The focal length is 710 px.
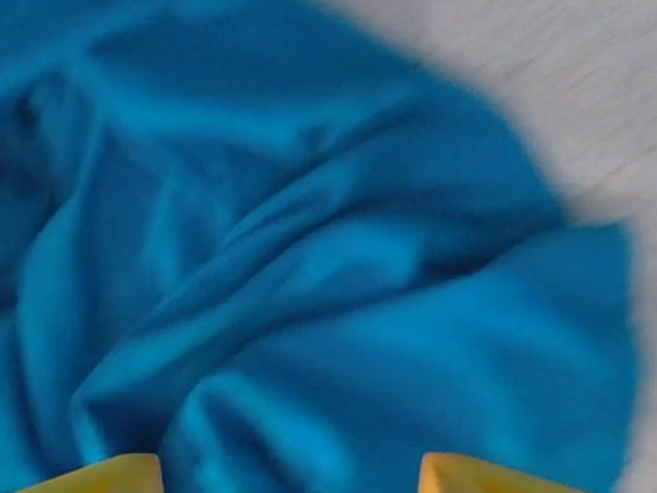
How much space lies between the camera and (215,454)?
24.5 centimetres

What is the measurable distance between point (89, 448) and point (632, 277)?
207 millimetres

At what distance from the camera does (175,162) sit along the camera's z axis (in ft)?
0.94

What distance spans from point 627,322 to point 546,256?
0.120 feet

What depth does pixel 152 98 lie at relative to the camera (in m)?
0.28

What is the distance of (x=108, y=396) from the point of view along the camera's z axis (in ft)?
0.85

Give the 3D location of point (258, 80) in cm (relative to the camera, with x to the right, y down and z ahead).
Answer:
(-2.9, -6.9, 28.9)

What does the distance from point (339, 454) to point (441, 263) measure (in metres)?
0.08

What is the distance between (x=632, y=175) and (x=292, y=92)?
140 millimetres

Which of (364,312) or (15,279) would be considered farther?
(15,279)

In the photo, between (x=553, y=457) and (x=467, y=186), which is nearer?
(x=553, y=457)

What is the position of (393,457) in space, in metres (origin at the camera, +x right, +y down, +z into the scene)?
(0.021, 0.070, 0.238)

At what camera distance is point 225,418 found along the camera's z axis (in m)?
0.25

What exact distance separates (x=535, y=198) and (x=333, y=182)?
0.266 feet

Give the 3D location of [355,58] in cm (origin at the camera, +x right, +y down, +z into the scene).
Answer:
(1.1, -8.0, 29.9)

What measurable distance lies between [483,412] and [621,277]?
0.235 feet

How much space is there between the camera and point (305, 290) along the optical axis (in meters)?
0.26

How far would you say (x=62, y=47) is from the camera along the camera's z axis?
290mm

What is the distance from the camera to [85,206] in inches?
11.14

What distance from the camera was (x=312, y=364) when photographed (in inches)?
9.94

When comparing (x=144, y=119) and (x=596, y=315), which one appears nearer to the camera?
(x=596, y=315)
